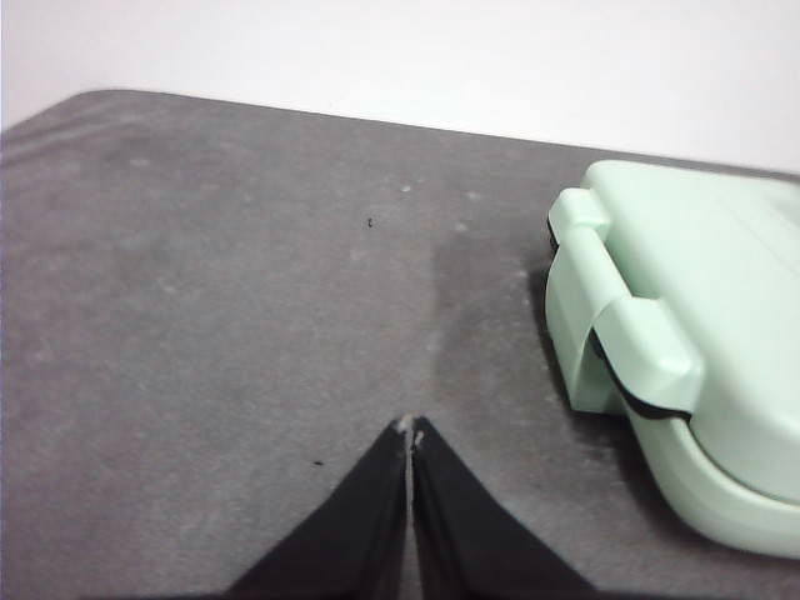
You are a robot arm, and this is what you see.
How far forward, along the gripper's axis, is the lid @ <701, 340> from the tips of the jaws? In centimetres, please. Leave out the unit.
9.9
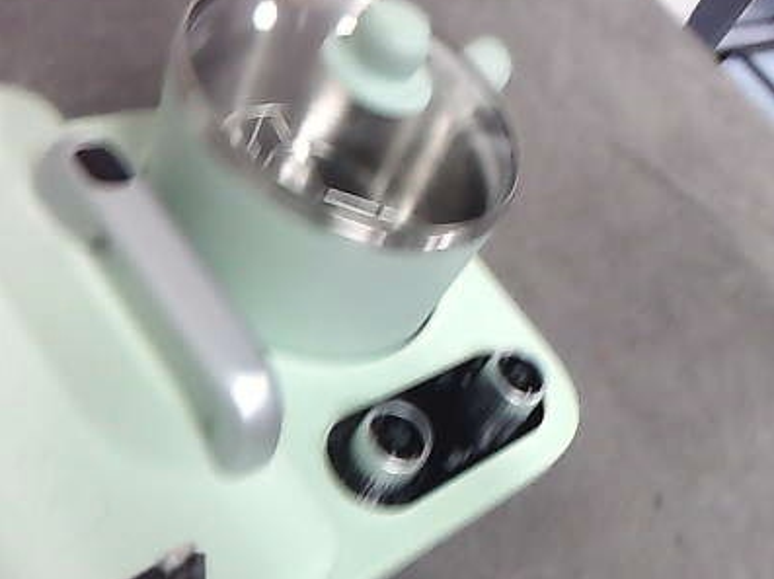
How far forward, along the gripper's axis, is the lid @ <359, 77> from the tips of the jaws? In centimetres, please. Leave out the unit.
28.1
